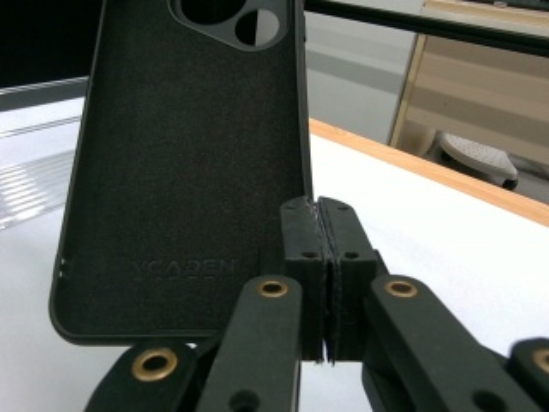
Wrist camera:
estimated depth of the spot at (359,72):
148.3 cm
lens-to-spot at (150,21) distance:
20.1 cm
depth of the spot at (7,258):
26.3 cm
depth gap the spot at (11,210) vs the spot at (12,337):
8.8 cm
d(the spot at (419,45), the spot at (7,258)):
141.4 cm
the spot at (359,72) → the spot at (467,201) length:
123.0 cm
